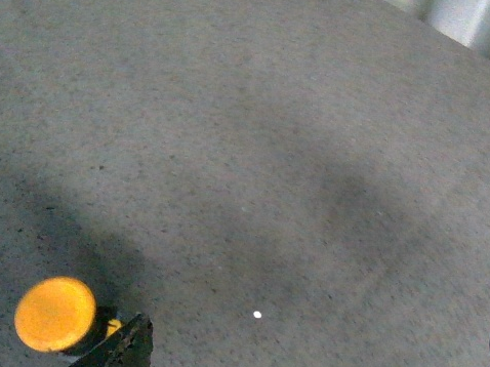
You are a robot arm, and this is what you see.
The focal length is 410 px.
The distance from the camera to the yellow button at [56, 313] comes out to eight inches.
